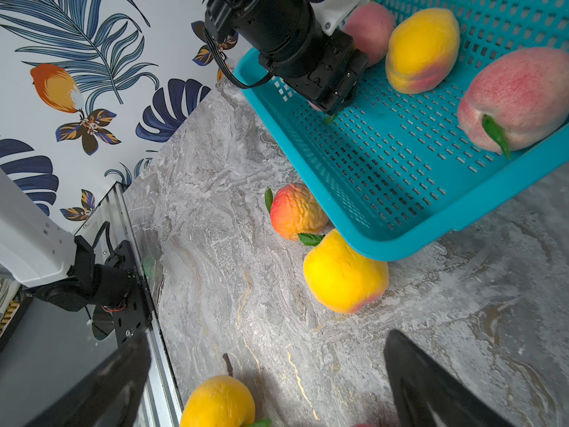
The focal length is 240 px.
Operator: Give the depth of point (198, 106) relative to the camera. Give it in mm. Roughly is fine. Number only.
Robot: 576
Operator: Distance of point (439, 185) relative to point (350, 332)? Give it in mm. Roughly is fine. Number only.
Robot: 180
Operator: What's the camera's distance to point (40, 256)? Give it in mm. Roughly is fine. Number only.
Robot: 294
Operator: Check whether the distance from the camera to point (350, 332) exceeds 140mm. True or false?
Robot: true
Operator: Please verify whether the lens is less than 530mm from point (430, 107). True or false?
Robot: true
Operator: What distance is there between point (40, 256) and point (49, 36)? Give it in mm. Roughly is fine. Number only.
Robot: 388
Operator: Estimate depth: point (49, 36). Give it in mm. Roughly is fine. Number only.
Robot: 403
